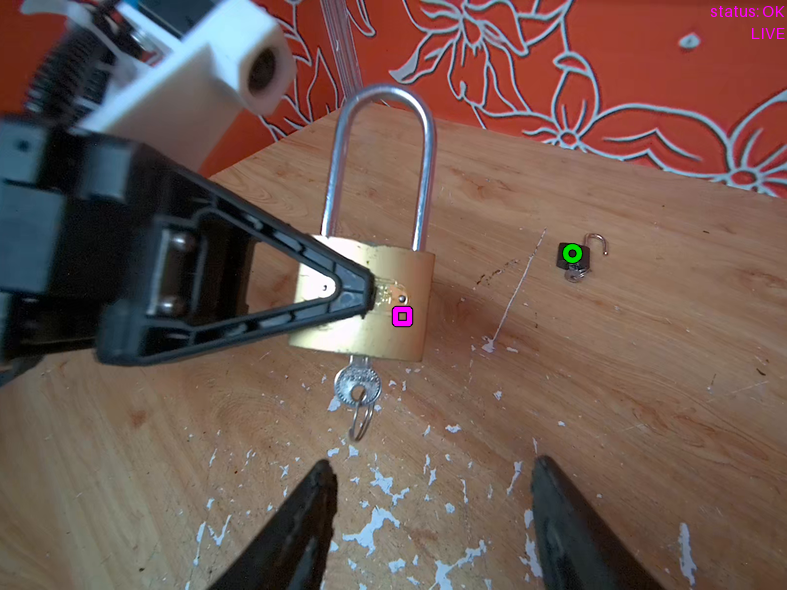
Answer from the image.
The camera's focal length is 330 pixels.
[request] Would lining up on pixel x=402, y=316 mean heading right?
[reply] No.
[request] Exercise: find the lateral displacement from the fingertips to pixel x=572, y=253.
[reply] 0.151 m to the right.
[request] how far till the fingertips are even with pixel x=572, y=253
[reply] 0.265 m.
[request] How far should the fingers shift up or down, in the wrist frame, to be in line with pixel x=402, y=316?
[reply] 0.013 m up.
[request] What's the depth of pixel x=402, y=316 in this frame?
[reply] 0.140 m.
